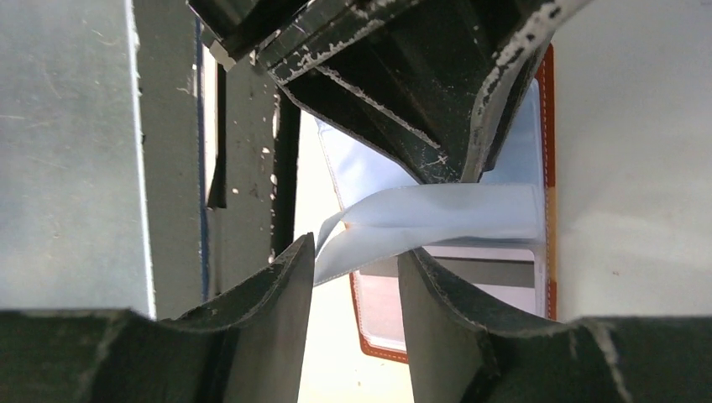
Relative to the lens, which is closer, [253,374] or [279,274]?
[253,374]

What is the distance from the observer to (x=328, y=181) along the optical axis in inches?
8.04

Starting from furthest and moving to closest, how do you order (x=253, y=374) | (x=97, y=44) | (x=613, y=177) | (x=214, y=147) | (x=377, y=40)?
1. (x=97, y=44)
2. (x=214, y=147)
3. (x=613, y=177)
4. (x=377, y=40)
5. (x=253, y=374)

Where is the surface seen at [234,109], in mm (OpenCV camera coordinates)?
(-76, -56, 220)

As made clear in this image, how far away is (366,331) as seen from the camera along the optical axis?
215 millimetres

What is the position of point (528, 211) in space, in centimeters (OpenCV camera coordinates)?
(7.1, 0.4, 15.1)

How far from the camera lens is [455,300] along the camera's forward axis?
83mm

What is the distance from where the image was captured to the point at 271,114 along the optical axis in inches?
8.22

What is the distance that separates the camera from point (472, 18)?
0.205ft

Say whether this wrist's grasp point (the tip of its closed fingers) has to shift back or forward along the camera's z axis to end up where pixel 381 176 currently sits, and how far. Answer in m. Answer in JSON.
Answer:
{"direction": "forward", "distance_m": 0.036}

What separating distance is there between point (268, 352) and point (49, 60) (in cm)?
35.0

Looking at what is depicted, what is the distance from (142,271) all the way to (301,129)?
20.2 cm

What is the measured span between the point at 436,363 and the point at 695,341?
0.054m

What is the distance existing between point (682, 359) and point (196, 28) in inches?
10.00

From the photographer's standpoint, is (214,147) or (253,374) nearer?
(253,374)

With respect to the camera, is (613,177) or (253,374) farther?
(613,177)

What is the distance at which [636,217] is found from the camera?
14.3 centimetres

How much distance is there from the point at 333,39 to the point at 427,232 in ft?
0.320

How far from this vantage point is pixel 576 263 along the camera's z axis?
0.157 meters

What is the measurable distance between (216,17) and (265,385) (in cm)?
7.8

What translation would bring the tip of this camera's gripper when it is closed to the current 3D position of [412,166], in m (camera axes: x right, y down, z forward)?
(0.021, -0.029, -0.019)

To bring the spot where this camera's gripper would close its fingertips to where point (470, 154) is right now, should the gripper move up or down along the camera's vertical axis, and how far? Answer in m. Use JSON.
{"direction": "up", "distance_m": 0.030}

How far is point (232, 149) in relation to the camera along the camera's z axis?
0.748 ft

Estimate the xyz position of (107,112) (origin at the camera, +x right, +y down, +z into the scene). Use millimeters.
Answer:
(-192, -67, 272)

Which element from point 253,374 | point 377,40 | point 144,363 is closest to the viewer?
point 144,363

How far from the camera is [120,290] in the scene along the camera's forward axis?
1.055 ft

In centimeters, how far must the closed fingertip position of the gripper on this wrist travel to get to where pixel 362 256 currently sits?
0.8
